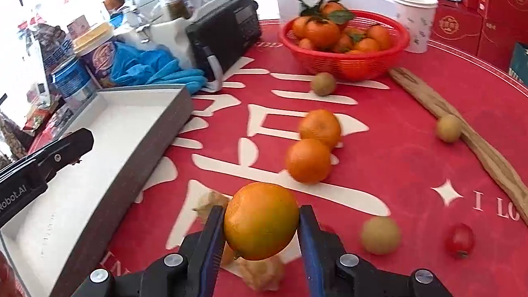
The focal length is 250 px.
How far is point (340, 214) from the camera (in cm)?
17.8
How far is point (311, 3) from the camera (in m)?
0.350
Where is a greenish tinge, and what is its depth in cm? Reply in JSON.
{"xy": [261, 221], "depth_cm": 9.9}
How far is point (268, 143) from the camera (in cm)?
24.3
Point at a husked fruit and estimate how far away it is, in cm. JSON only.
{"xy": [264, 272], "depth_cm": 13.8}
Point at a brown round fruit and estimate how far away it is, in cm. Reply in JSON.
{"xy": [381, 234], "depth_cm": 14.0}
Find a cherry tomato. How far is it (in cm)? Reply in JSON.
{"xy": [459, 240], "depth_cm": 12.3}
